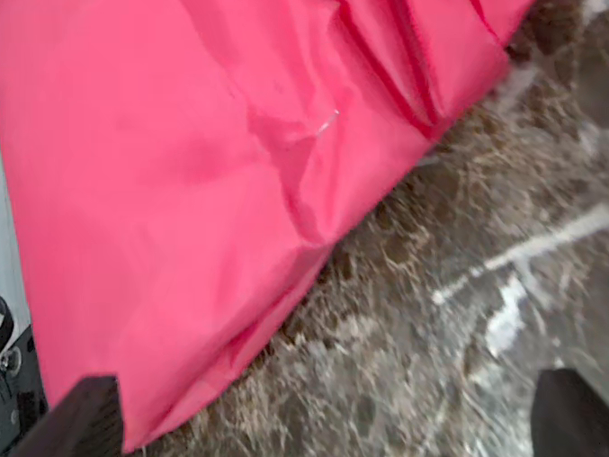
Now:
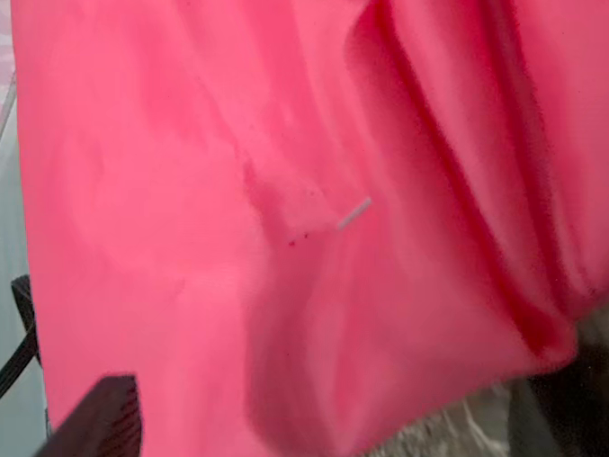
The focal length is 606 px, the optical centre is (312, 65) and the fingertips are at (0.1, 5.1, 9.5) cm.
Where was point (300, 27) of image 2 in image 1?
[296, 25]
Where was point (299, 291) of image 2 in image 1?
[295, 173]
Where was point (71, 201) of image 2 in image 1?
[62, 183]
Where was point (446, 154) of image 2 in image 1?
[382, 72]
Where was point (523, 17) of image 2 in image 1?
[412, 9]
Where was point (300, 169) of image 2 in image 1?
[292, 104]
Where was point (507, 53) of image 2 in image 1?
[405, 25]
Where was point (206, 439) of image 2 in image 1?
[227, 277]
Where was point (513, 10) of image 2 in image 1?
[406, 6]
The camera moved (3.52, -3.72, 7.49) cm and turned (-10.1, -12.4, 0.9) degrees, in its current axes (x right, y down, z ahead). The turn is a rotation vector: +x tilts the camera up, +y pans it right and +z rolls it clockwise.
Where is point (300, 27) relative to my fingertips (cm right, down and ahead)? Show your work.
Same point in image 1: (296, 25)
Lens distortion: small
Corrected for the turn = (296, 25) rotated by (10.1, 12.4, -0.9) degrees = (429, -88)
Disparity in x = 429 − 300 = 129 px
Pixels from centre = 429 − 312 = 117 px
Depth = (focal length × move right − pixels from centre × move ahead) ÷ disparity = (606 × 3.52 − 117 × 7.49) ÷ 129 = (2133.12 − 876.33) ÷ 129 = 1256.79 ÷ 129 = 9.7 cm
Right of the camera = (x − centre x) × depth ÷ focal length = (300 − 312) × 9.7 ÷ 606 = -0.2 cm
Down from the camera = (y − centre y) × depth ÷ focal length = (27 − 65) × 9.7 ÷ 606 = -0.6 cm
From the fingertips = (right, down, depth) − fingertips = (-0.2, -0.6, 9.7) − (0.1, 5.1, 9.5) = (-0.3, -5.7, 0.2) cm
Would the fingertips close on that exact spot? no
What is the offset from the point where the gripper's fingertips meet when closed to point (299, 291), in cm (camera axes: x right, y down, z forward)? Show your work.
Same point in image 1: (295, 173)
Lens distortion: small
Corrected for the turn = (295, 173) rotated by (10.1, 12.4, -0.9) degrees = (428, 65)
Disparity in y = 65 − 291 = -226 px
Pixels from centre = 65 − 65 = 0 px
Depth = (focal length × move down − pixels from centre × move ahead) ÷ disparity = (606 × (-3.72) − 0 × 7.49) ÷ (-226) = (-2254.32 − 0) ÷ (-226) = -2254.32 ÷ (-226) = 10.0 cm
Right of the camera ≈ -0.2 cm
Down from the camera ≈ 3.5 cm
From the fingertips = (right, down, depth) − fingertips = (-0.2, 3.5, 10.0) − (0.1, 5.1, 9.5) = (-0.3, -1.6, 0.5) cm
Would the fingertips close on that exact spot? maybe
